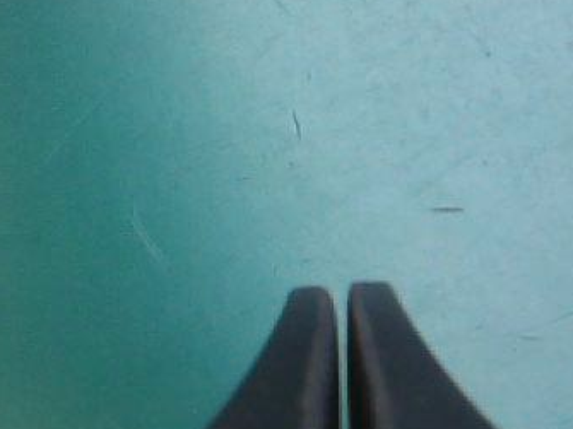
Query: Under 16 centimetres from the camera, point column 288, row 101?
Result: No
Query: In this picture, how far from the camera is point column 409, row 106? No need to be exact. Say it as you would aloud.
Result: Twenty-five centimetres
Query: Guess how far point column 450, row 419 is from the lens. No need to be exact. Say it as you would aloud.
Result: Eight centimetres
Query: Find the depth of point column 315, row 238. No need to be exact. Say it as you would aloud.
Result: Twenty-five centimetres
Query: What's the depth to point column 185, row 16? No need to be exact. Say it as you would aloud.
Result: Twenty-seven centimetres
Query: If you measured straight from point column 288, row 101 to point column 358, row 260 with a ruler, what would you get? No need to be exact. Say it as you would aloud.
Result: Five centimetres
